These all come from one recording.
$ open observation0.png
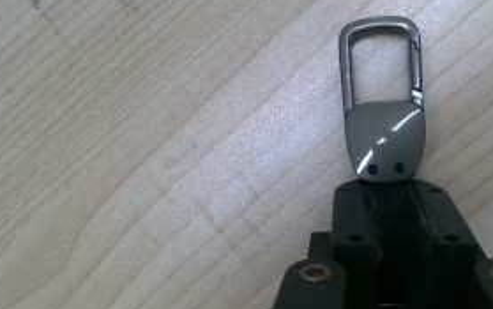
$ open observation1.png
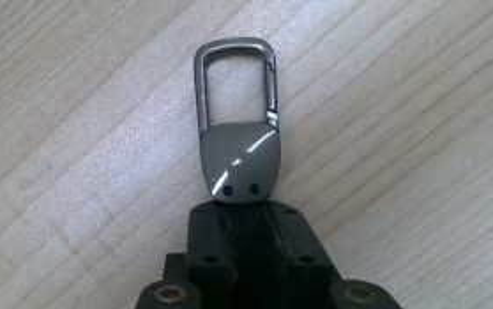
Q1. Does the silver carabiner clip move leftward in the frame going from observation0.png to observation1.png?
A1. yes

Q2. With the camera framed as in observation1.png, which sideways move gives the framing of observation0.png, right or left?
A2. left

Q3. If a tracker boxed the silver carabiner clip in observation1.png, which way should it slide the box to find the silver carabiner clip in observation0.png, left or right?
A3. right

